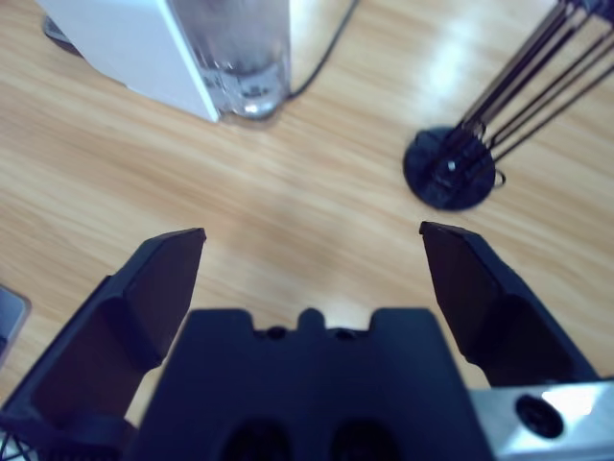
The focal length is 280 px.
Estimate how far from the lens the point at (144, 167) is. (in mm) 334 mm or so.
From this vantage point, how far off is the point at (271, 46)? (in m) Approximately 0.249 m.
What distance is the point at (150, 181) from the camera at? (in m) It's roughly 0.331 m from the lens.
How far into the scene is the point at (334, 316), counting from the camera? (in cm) Looks like 31.1 cm.
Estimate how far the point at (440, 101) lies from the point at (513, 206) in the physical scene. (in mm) Estimated: 163 mm.
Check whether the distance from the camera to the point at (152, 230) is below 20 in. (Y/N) Y
